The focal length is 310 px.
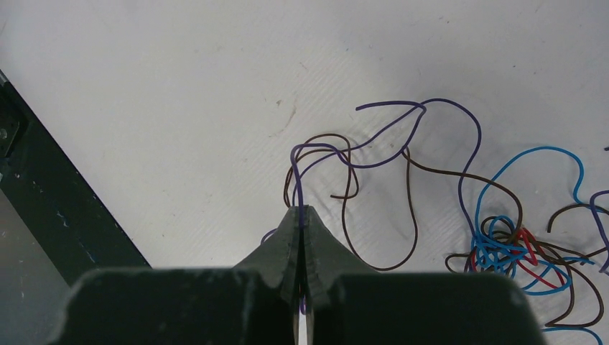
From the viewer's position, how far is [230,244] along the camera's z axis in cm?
30.0

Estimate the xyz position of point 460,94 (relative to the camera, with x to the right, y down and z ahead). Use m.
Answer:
(0.112, -0.054, 0.216)

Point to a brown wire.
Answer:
(410,208)

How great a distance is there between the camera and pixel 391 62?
9.05 inches

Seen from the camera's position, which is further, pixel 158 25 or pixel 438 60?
pixel 158 25

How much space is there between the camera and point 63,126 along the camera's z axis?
0.368 metres

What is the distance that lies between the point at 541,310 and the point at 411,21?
224 mm

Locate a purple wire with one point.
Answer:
(414, 128)

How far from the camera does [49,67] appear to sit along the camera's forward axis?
36.6 centimetres

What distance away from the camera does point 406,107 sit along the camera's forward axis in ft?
0.753

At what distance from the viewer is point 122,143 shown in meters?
0.337

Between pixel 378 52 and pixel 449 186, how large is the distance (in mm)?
113

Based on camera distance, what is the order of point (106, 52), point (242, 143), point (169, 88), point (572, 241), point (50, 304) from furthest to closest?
point (50, 304) → point (106, 52) → point (169, 88) → point (242, 143) → point (572, 241)

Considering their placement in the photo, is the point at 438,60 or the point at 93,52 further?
the point at 93,52

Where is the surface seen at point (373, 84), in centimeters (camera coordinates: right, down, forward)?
(5.5, -6.7, 23.6)

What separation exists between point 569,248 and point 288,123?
222 mm

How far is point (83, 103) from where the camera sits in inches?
13.86

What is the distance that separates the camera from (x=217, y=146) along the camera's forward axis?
0.961ft

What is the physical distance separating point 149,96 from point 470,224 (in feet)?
1.036
